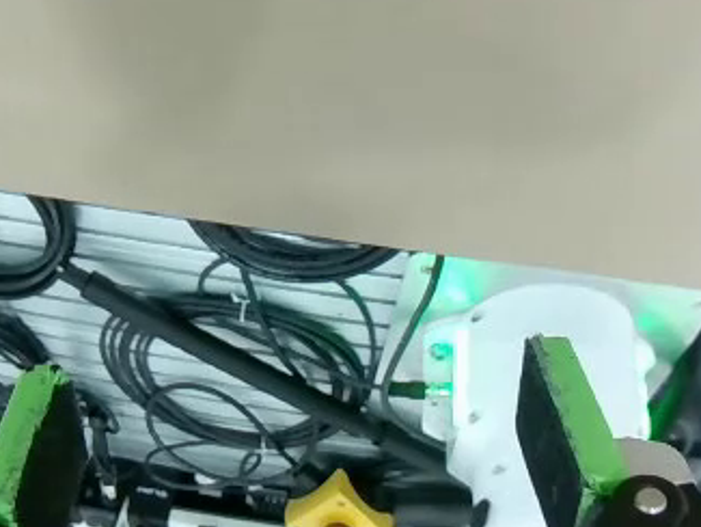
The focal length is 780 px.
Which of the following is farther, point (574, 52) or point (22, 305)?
point (22, 305)

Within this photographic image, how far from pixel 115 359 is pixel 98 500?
0.22 metres

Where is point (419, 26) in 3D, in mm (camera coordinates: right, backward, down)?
(24, -261, -80)

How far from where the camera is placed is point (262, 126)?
298 mm

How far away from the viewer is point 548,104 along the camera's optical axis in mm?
280

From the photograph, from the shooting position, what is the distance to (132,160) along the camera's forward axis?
0.32 m

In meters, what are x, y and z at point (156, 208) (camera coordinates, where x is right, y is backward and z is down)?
(-0.084, -0.335, -0.023)

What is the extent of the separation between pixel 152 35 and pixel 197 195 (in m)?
0.08

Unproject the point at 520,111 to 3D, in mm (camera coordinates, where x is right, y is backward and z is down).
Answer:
(64, -284, -55)

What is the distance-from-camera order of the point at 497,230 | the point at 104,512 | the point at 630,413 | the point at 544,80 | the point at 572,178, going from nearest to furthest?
the point at 544,80 → the point at 572,178 → the point at 497,230 → the point at 630,413 → the point at 104,512

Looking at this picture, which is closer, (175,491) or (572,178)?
(572,178)

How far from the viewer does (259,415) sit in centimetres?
72.1

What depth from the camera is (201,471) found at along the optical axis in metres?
0.81

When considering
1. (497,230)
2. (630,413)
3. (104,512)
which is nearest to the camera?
(497,230)

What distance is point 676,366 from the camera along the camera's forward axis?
61.4 cm

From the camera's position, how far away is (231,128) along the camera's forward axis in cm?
30.1

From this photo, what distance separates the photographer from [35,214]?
0.56 m

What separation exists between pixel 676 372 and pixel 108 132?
50.0cm

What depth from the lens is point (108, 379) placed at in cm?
71.8

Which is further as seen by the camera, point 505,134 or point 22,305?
point 22,305

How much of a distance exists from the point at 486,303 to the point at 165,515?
17.83 inches

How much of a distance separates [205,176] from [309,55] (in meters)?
0.08
